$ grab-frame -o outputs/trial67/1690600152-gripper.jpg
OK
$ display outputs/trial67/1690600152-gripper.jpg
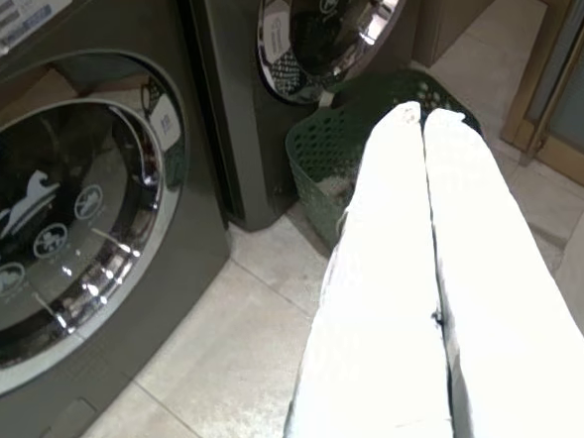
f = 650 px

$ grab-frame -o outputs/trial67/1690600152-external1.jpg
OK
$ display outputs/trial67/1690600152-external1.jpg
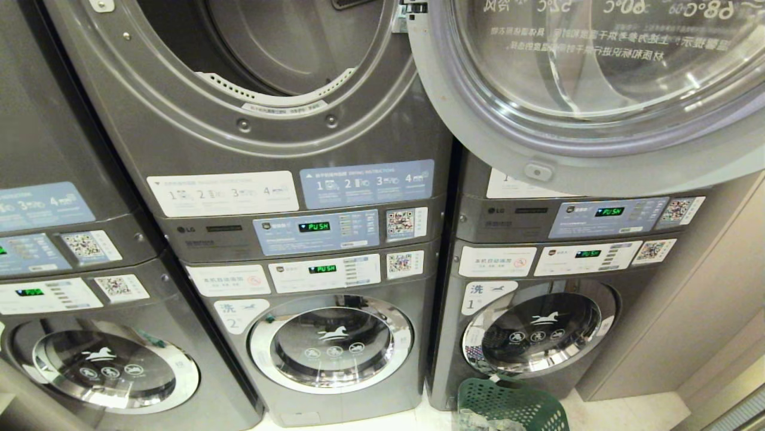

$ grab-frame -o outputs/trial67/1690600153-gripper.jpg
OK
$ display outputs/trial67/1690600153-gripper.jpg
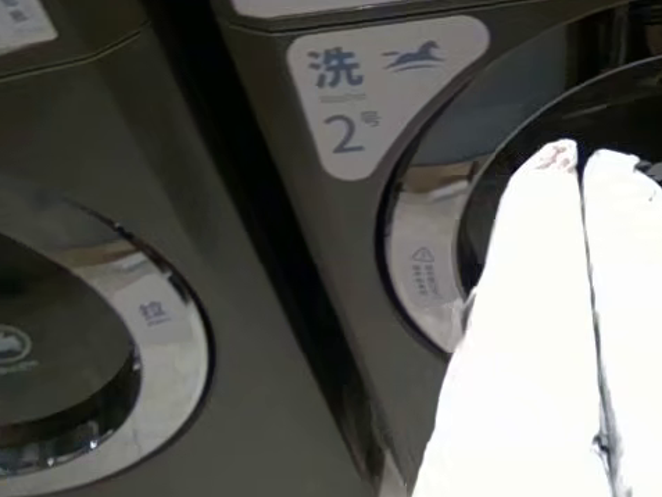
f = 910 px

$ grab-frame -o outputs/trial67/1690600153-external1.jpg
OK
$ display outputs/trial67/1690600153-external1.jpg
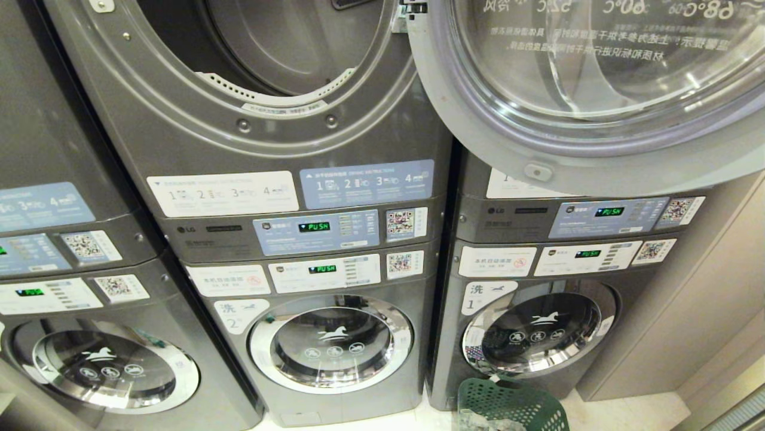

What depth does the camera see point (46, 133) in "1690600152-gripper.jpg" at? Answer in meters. 0.84 metres
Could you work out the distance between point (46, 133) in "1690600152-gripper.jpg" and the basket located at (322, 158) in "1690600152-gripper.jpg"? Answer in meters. 0.76 metres
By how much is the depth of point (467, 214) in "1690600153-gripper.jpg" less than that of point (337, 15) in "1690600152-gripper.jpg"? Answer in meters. 0.40 metres
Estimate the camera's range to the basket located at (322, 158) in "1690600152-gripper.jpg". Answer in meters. 1.50 metres
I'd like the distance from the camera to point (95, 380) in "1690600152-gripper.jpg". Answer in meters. 1.27 metres
